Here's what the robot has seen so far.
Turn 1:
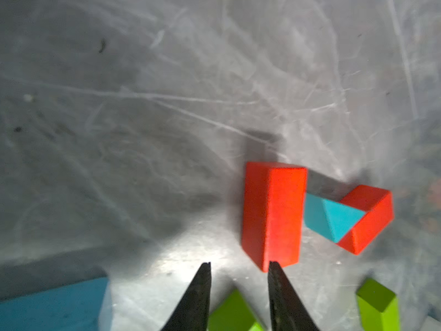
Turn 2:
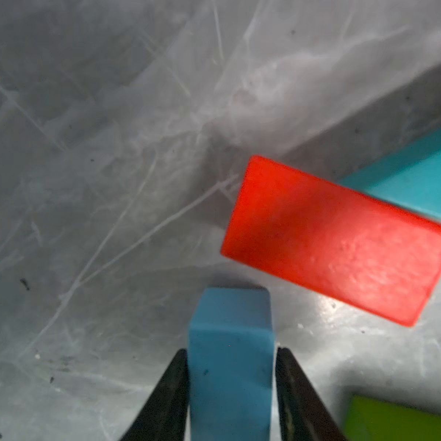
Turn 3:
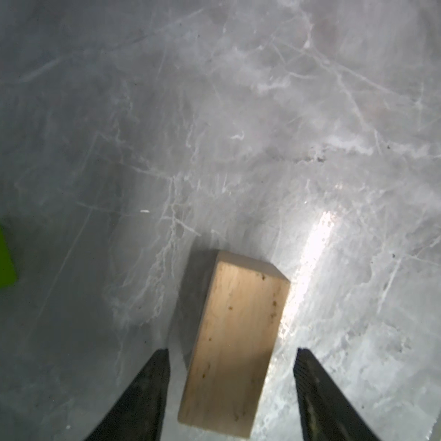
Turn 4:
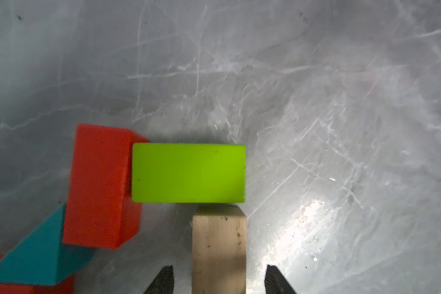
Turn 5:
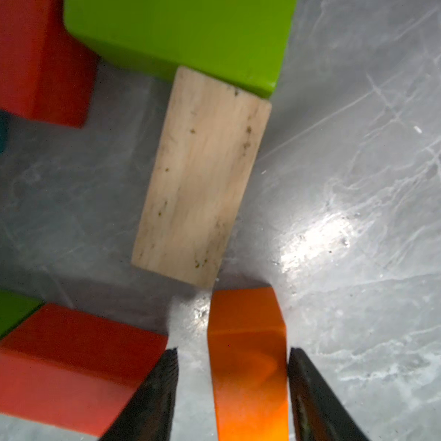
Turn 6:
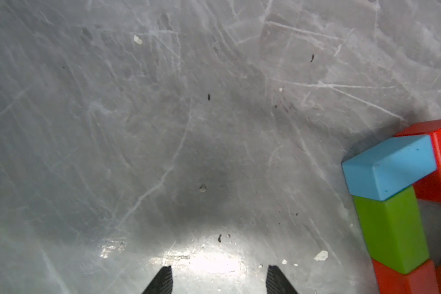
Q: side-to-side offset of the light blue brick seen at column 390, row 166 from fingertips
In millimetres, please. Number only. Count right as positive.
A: 122
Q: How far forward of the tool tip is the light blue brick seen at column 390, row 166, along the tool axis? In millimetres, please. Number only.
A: 63
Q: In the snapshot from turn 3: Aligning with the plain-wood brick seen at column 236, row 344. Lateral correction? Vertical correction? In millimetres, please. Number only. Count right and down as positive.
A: [-2, -12]
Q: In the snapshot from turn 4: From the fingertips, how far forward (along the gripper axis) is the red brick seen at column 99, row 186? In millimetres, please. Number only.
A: 21
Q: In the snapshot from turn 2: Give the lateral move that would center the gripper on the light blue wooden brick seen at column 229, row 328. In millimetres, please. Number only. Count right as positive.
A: -4
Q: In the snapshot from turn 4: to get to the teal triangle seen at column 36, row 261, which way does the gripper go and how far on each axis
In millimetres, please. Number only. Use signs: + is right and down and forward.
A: [-98, -4, 3]
